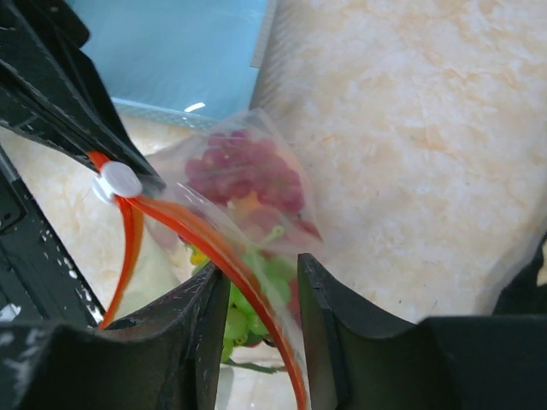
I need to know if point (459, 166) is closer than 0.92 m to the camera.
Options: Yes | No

Yes

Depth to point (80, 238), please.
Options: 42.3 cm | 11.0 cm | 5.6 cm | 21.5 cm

42.3 cm

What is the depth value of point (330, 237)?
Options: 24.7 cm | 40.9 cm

40.9 cm

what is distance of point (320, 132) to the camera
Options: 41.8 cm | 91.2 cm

41.8 cm

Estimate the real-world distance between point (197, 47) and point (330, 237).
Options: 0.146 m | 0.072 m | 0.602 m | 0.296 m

0.296 m

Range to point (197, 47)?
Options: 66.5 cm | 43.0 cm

43.0 cm

